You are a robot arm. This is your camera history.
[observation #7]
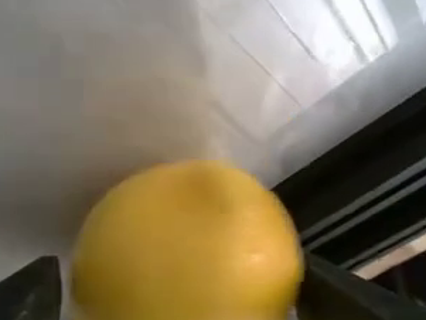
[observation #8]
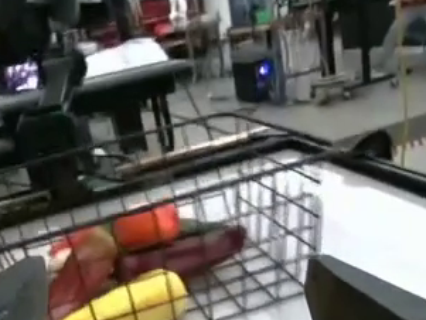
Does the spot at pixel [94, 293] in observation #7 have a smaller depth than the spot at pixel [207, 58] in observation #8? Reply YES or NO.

YES

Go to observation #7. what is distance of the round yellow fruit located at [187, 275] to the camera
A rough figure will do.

94 millimeters

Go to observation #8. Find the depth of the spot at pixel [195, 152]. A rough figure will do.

848 millimeters

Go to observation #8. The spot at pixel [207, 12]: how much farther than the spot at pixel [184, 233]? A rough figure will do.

4716 millimeters

